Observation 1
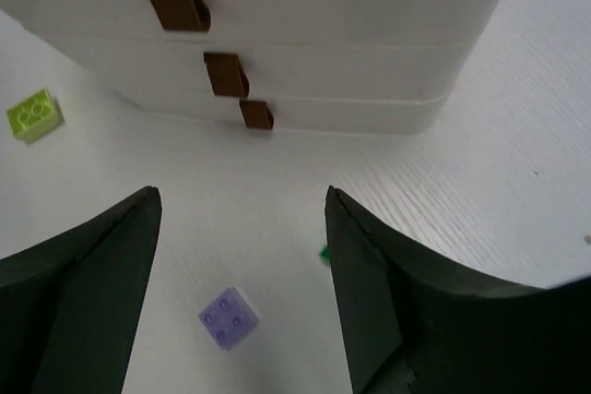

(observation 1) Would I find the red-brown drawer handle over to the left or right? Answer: Left.
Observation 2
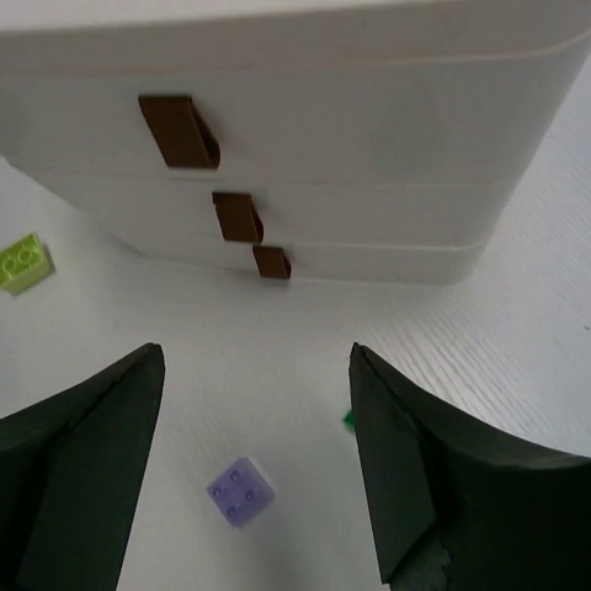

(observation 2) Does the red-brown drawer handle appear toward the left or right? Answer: Left.
